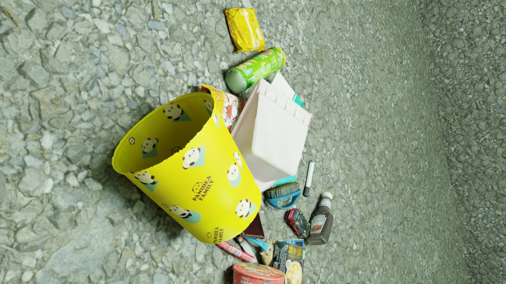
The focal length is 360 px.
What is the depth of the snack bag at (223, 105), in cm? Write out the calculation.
Edges: (198, 90), (241, 112)
True size across the view ≈ 12.4 cm
Apparent size = √((241 - 198)² + (112 - 90)²) = 48 px
Depth = focal length × true size / apparent size = 360 × 12.4 / 48 = 93.0 cm
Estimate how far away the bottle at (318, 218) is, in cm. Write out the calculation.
Edges: (327, 192), (316, 244)
True size across the view ≈ 18.2 cm
Apparent size = √((327 - 316)² + (244 - 192)²) = 53 px
Depth = focal length × true size / apparent size = 360 × 18.2 / 53 = 123.6 cm
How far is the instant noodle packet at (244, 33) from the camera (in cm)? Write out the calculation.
Edges: (238, 8), (251, 51)
True size across the view ≈ 12.9 cm
Apparent size = √((251 - 238)² + (51 - 8)²) = 45 px
Depth = focal length × true size / apparent size = 360 × 12.9 / 45 = 103.2 cm
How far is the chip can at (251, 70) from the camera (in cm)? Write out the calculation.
Edges: (227, 86), (283, 52)
True size across the view ≈ 18.8 cm
Apparent size = √((283 - 227)² + (86 - 52)²) = 66 px
Depth = focal length × true size / apparent size = 360 × 18.8 / 66 = 102.5 cm
